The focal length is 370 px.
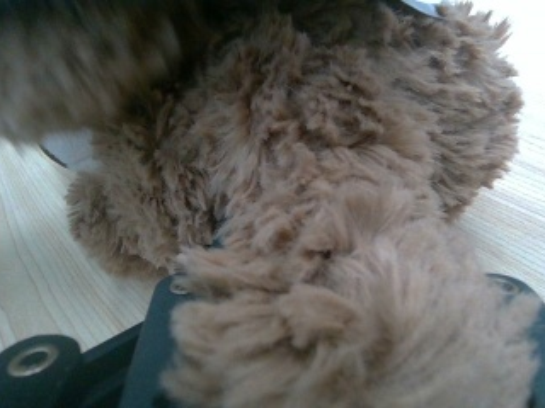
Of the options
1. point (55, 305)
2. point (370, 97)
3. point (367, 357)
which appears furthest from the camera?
point (55, 305)

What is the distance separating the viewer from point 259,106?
0.085m

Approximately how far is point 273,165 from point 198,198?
0.080 feet

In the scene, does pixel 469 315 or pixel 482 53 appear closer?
pixel 469 315

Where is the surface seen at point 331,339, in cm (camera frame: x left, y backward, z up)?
(-0.9, -5.7, -2.1)

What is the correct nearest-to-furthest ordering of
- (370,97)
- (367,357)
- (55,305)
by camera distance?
1. (367,357)
2. (370,97)
3. (55,305)

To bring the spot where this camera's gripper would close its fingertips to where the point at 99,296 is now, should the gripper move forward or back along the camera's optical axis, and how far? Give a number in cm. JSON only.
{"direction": "forward", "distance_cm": 7.4}

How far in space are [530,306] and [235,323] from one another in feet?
0.177

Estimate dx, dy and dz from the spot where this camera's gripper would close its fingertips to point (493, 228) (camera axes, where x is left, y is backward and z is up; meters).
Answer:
(-0.082, -0.045, -0.004)

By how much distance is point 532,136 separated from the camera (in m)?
0.187

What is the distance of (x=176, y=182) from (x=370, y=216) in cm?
5.2

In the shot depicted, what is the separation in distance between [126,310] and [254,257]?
13.0 centimetres

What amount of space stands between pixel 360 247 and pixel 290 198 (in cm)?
1.7

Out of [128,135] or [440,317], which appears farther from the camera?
[128,135]

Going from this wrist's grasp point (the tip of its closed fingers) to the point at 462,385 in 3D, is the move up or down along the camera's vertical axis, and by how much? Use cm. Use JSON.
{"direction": "down", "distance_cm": 2.0}

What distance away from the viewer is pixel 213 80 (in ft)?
0.302

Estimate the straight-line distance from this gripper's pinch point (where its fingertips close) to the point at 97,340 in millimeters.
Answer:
121

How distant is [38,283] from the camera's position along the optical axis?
8.04 inches

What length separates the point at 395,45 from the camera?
90mm

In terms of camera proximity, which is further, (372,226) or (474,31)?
(474,31)

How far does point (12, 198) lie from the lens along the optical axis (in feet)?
0.888

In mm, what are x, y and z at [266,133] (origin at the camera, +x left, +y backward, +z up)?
(1, -83, 16)

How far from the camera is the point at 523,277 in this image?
0.139m

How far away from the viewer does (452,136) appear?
3.76 inches

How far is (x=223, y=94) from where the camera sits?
8.9cm

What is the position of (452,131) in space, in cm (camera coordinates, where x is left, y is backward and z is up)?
(-4.8, -9.6, 1.9)
